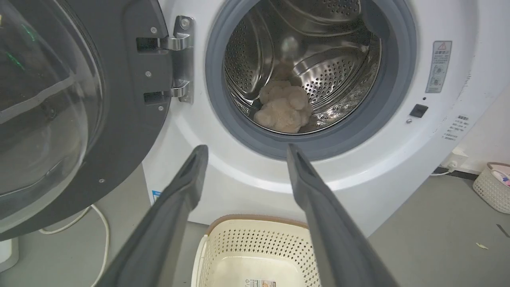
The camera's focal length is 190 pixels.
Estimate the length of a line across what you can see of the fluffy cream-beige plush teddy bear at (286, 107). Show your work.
Real size ≈ 18.7 cm
Endpoints: (259, 98), (310, 115)
Apparent size = √((310 − 259)² + (115 − 98)²) = 54 px
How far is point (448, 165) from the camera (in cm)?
94.8
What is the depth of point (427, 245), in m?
0.654
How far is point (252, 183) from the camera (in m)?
0.448
